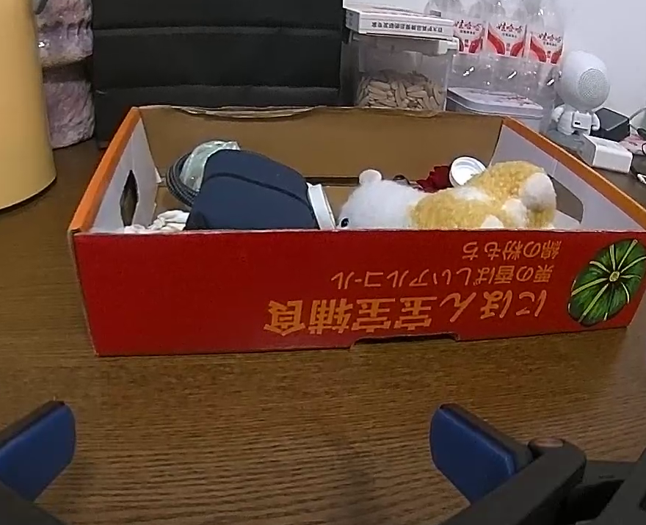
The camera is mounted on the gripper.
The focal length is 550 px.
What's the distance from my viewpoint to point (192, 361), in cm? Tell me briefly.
Somewhere near 26.2 centimetres.
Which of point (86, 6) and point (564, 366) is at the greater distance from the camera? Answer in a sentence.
I'd go with point (86, 6).
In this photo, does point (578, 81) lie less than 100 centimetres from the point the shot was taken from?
yes
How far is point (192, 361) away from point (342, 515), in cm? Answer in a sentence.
It comes to 11.1 centimetres.
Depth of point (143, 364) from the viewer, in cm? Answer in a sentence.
The depth is 25.6 centimetres.
